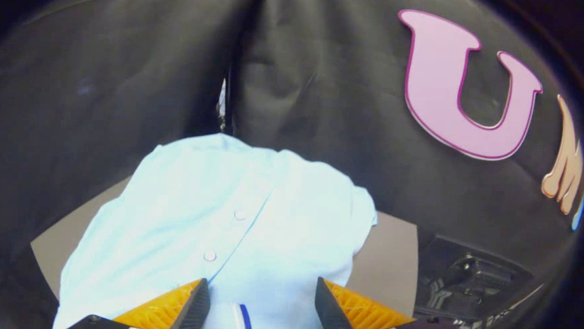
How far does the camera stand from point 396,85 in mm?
358

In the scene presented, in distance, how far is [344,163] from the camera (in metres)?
0.490

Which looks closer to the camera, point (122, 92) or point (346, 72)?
point (122, 92)

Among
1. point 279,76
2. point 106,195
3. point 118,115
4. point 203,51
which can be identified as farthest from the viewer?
point 279,76

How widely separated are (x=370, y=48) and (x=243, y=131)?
0.342 meters

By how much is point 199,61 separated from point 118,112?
0.178 m

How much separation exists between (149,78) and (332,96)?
1.132ft

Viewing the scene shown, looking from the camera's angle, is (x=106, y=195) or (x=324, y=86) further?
(x=324, y=86)

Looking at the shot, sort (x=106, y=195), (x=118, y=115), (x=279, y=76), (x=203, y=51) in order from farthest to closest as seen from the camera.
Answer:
(x=279, y=76)
(x=203, y=51)
(x=118, y=115)
(x=106, y=195)

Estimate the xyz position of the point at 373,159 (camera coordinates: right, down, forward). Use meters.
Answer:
(0.178, -0.018, 0.458)

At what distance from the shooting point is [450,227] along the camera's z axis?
1.401 ft

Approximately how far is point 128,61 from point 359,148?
1.568ft

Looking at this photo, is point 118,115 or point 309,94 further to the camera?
point 309,94

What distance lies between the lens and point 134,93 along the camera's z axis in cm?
27.3

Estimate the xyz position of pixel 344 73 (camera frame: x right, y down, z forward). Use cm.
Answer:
(10.7, -21.3, 40.0)

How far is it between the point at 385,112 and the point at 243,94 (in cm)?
29.2

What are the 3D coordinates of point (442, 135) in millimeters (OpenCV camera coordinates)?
(296, -80, 356)

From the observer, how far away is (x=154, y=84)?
0.294m

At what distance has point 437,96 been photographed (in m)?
0.328

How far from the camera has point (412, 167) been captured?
0.422 m

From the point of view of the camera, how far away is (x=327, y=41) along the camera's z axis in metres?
0.374

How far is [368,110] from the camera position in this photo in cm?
41.4
